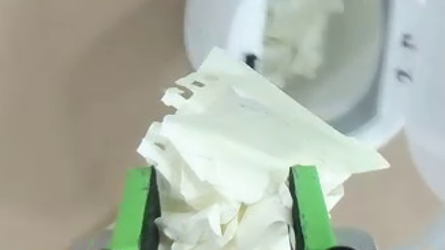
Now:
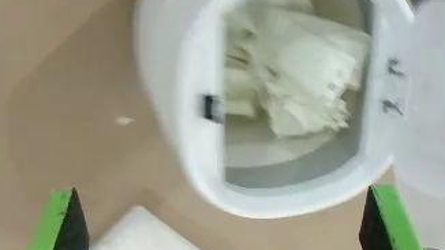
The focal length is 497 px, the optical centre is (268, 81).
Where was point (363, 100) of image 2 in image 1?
[380, 70]
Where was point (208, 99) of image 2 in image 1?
[251, 58]
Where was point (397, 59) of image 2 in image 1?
[410, 34]
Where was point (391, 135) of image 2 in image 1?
[403, 100]
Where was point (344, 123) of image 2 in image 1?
[363, 90]
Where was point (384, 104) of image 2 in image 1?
[398, 73]
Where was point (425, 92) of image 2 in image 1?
[429, 58]
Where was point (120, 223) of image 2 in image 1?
hidden
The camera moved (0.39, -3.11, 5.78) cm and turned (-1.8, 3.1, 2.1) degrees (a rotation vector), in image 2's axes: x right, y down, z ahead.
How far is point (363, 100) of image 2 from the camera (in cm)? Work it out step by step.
In image 1: (380, 70)
Lens distortion: small
Corrected for the turn = (380, 70) rotated by (1.8, -3.1, -2.1) degrees = (351, 51)
Shift in y = 51 - 100 = -49 px
Pixels from centre = 51 - 81 = -30 px
Depth = (focal length × move down - pixels from centre × move ahead) / shift = (497 × (-3.11) - (-30) × 5.78) / (-49) = (-1545.67 - (-173.4)) / (-49) = -1372.27 / (-49) = 28.0 cm
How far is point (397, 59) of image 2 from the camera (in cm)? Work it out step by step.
In image 1: (410, 34)
Lens distortion: small
Corrected for the turn = (410, 34) rotated by (1.8, -3.1, -2.1) degrees = (380, 14)
Shift in y = 14 - 59 = -45 px
Pixels from centre = 14 - 81 = -67 px
Depth = (focal length × move down - pixels from centre × move ahead) / shift = (497 × (-3.11) - (-67) × 5.78) / (-45) = (-1545.67 - (-387.26)) / (-45) = -1158.41 / (-45) = 25.7 cm
